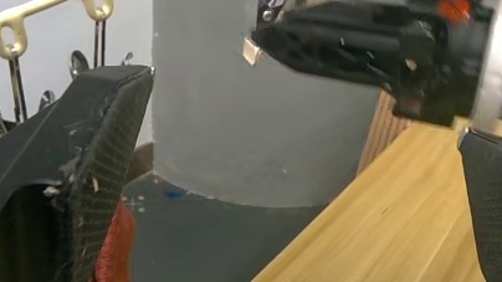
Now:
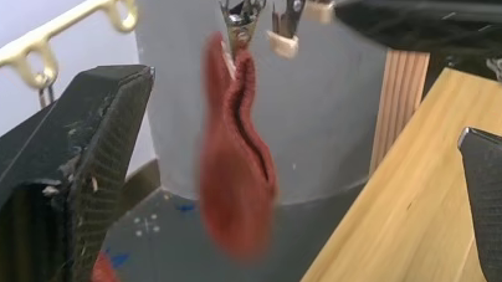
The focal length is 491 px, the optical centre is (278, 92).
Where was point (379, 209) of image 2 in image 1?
[356, 209]
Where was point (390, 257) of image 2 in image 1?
[359, 253]
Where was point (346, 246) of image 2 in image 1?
[319, 237]
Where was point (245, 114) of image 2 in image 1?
moved
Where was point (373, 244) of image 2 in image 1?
[345, 239]
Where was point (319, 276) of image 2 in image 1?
[291, 259]
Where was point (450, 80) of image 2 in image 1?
hidden
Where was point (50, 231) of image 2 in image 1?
on the gripper
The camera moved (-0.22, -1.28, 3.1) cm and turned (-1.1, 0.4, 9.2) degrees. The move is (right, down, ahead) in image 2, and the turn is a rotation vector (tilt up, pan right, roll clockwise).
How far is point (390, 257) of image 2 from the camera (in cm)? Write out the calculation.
Match in image 1: (359, 253)
Lens distortion: small
Without the rotation = (359, 253) rotated by (1.1, -0.4, -9.2) degrees = (379, 228)
Disparity in y = 228 - 257 = -29 px
Pixels from centre = 228 - 92 = 136 px
Depth = (focal length * move down - pixels from centre * move ahead) / disparity = (491 * (-1.28) - 136 * 3.1) / (-29) = (-628.48 - 421.6) / (-29) = -1050.08 / (-29) = 36.2 cm
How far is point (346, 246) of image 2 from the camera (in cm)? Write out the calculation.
Match in image 1: (319, 237)
Lens distortion: small
Without the rotation = (319, 237) rotated by (1.1, -0.4, -9.2) degrees = (337, 219)
Disparity in y = 219 - 246 = -27 px
Pixels from centre = 219 - 92 = 127 px
Depth = (focal length * move down - pixels from centre * move ahead) / disparity = (491 * (-1.28) - 127 * 3.1) / (-27) = (-628.48 - 393.7) / (-27) = -1022.18 / (-27) = 37.9 cm
